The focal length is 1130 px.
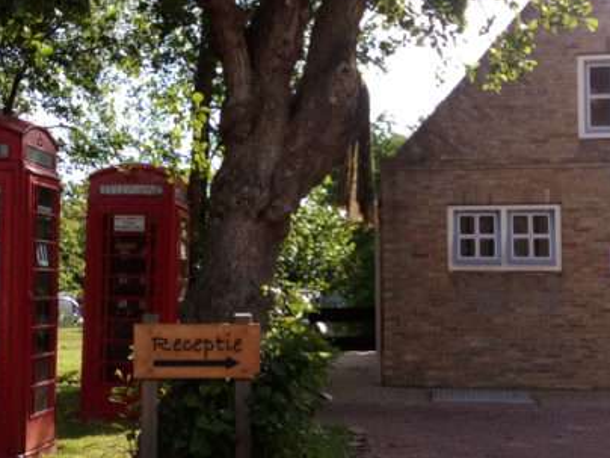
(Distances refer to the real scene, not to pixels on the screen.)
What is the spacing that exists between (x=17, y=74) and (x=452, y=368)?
9.15 meters

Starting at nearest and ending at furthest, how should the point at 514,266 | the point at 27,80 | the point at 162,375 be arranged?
1. the point at 162,375
2. the point at 514,266
3. the point at 27,80

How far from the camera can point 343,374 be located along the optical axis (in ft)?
65.8

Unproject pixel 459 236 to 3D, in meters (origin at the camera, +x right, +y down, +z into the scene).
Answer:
(2.34, 0.11, 17.54)

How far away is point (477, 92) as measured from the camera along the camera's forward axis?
17.6 metres

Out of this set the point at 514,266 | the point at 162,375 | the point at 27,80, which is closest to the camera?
the point at 162,375

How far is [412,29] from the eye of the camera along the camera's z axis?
14339mm

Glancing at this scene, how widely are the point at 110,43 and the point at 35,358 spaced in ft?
34.3

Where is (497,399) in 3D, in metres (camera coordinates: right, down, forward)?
(2.63, 2.34, 15.88)

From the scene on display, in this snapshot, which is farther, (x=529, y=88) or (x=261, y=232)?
(x=529, y=88)

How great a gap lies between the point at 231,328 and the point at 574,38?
34.6 ft

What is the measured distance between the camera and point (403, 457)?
35.7 ft

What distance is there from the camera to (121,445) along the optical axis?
10942 mm

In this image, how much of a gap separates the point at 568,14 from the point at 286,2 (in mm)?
3543

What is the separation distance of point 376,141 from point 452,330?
23364 mm

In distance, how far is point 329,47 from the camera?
984 cm

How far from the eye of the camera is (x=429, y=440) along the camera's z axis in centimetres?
1206

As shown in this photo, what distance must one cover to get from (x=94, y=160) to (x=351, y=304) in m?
8.76

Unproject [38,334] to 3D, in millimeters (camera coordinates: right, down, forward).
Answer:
(-2411, 957, 10103)

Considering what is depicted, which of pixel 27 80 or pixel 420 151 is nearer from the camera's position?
pixel 420 151

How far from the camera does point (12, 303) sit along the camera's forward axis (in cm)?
952

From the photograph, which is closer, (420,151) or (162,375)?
(162,375)

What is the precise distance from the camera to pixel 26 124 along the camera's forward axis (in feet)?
32.1
